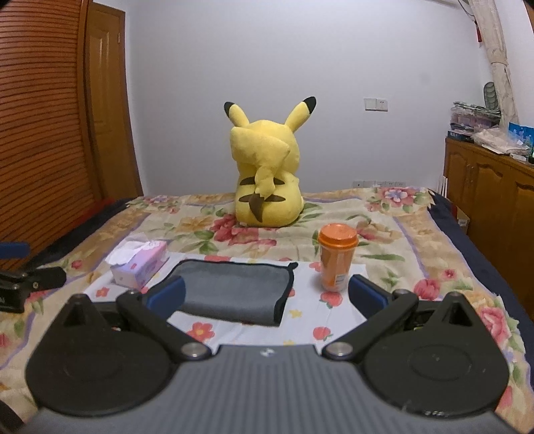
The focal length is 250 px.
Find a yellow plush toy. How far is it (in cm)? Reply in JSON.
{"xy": [266, 154], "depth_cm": 74.1}
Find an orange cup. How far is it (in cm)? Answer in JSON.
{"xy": [338, 238], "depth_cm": 45.4}
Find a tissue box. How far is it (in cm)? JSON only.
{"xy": [132, 274], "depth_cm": 51.0}
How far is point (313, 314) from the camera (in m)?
0.452
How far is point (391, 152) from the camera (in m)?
1.625
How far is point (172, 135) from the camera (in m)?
1.833
